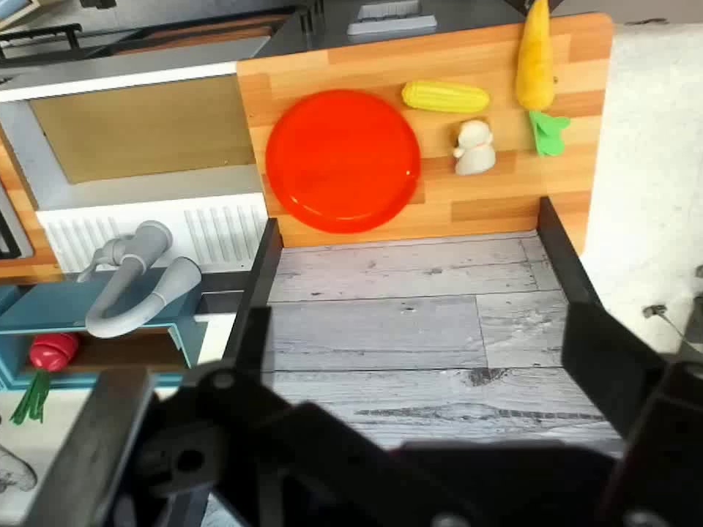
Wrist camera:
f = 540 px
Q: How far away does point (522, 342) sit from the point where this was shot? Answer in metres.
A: 0.51
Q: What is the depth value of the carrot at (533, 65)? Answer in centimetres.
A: 55
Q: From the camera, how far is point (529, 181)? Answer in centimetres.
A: 64
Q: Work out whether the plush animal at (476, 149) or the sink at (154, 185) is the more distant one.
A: sink
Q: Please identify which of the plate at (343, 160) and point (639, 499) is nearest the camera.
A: point (639, 499)
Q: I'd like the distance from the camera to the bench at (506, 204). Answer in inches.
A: 26
